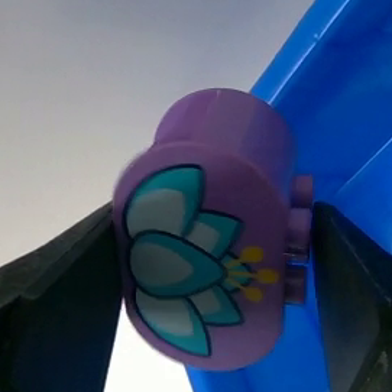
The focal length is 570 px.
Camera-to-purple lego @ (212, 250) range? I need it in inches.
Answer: 5
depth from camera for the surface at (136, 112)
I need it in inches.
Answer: 11
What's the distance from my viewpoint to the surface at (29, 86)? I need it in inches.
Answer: 10
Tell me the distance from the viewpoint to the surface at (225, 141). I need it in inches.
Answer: 5
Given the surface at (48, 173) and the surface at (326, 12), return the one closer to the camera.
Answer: surface at (326, 12)
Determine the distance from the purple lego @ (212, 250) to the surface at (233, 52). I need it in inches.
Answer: 7
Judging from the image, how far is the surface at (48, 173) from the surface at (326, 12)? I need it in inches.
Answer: 8
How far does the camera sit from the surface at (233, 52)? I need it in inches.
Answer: 11
